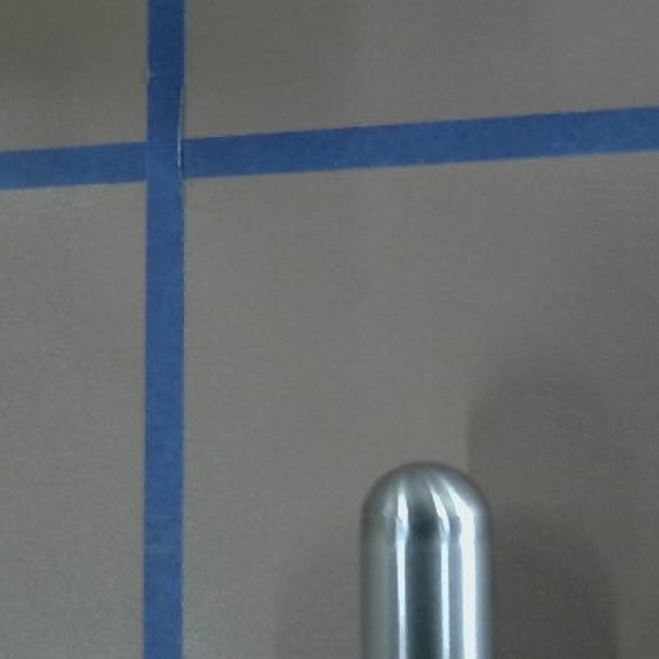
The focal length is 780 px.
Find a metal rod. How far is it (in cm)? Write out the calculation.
Pixel: (425, 536)
Endpoints: (361, 605), (490, 603)
Apparent span = sqrt((490 - 361)^2 + (605 - 603)^2) = 129 px
Actual span ≈ 2.4 cm
Distance from the camera = focal length * actual span / apparent span = 780 * 2.4 / 129 = 14.5 cm
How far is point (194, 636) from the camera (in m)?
0.180
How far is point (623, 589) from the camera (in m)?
0.164
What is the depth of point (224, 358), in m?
0.182
